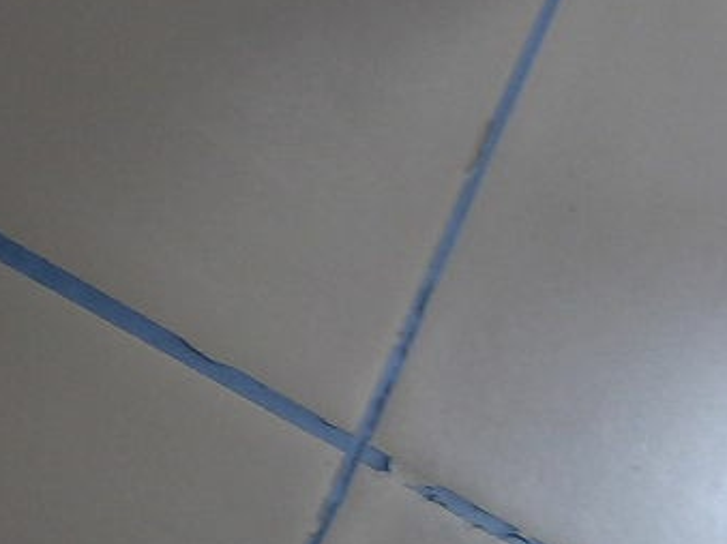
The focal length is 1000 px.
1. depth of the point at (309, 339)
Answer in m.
0.485 meters
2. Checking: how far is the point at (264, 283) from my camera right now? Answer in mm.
472 millimeters
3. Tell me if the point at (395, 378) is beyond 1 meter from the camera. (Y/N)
N
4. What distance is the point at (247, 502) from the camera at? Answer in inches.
18.2 inches
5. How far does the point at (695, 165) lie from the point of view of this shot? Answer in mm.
658 millimeters
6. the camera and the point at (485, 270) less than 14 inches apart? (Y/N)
N
